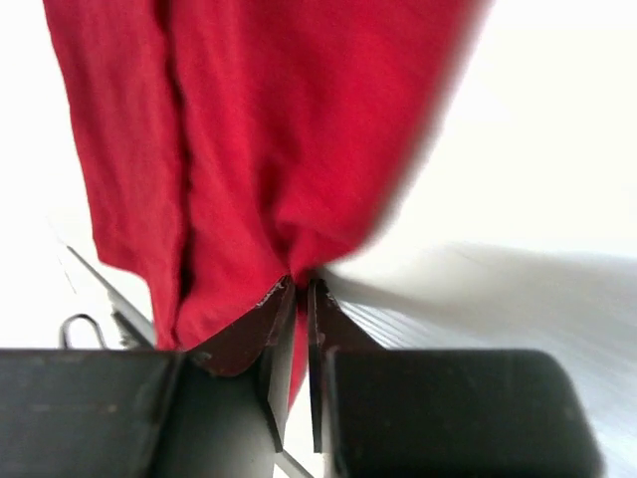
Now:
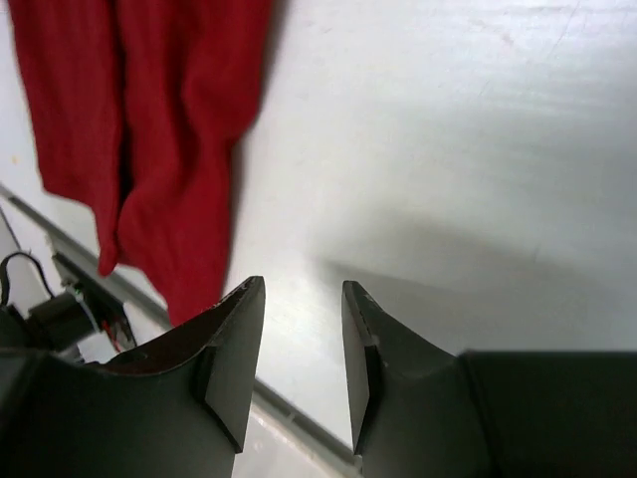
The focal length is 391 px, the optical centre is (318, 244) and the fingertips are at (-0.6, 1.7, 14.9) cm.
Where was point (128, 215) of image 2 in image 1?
[190, 317]
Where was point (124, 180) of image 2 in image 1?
[186, 281]
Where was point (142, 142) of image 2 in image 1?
[211, 248]
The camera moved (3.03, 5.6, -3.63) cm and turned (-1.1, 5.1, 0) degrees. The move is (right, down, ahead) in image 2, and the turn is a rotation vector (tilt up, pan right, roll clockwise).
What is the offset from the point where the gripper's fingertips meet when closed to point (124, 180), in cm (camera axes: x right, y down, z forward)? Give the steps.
Same point in image 1: (186, 281)
Lens distortion: small
Without the rotation = (186, 281) rotated by (1.1, -5.1, 0) degrees = (146, 275)
Disparity in y = 275 - 180 = 95 px
Pixels from centre = 275 - 244 = 31 px
Depth = (focal length * move down - pixels from centre * move ahead) / disparity = (391 * 5.6 - 31 * (-3.63)) / 95 = (2189.6 - (-112.53)) / 95 = 2302.13 / 95 = 24.2 cm
Right of the camera = (x - centre x) * depth / focal length = (124 - 318) * 24.2 / 391 = -12.0 cm
Down from the camera = (y - centre y) * depth / focal length = (180 - 244) * 24.2 / 391 = -4.0 cm
From the fingertips = (right, down, depth) - fingertips = (-12.0, -4.0, 24.2) - (-0.6, 1.7, 14.9) = (-11.4, -5.7, 9.3) cm
If I closed now, would that point be between the fingertips? no
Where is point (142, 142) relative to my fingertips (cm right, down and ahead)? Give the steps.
Same point in image 1: (211, 248)
Lens distortion: small
Without the rotation = (211, 248) rotated by (1.1, -5.1, 0) degrees = (173, 240)
Disparity in y = 240 - 142 = 98 px
Pixels from centre = 240 - 244 = -4 px
Depth = (focal length * move down - pixels from centre * move ahead) / disparity = (391 * 5.6 - (-4) * (-3.63)) / 98 = (2189.6 - 14.52) / 98 = 2175.08 / 98 = 22.2 cm
Right of the camera = (x - centre x) * depth / focal length = (142 - 318) * 22.2 / 391 = -10.0 cm
Down from the camera = (y - centre y) * depth / focal length = (142 - 244) * 22.2 / 391 = -5.8 cm
From the fingertips = (right, down, depth) - fingertips = (-10.0, -5.8, 22.2) - (-0.6, 1.7, 14.9) = (-9.4, -7.5, 7.3) cm
If I closed now, would that point be between the fingertips? no
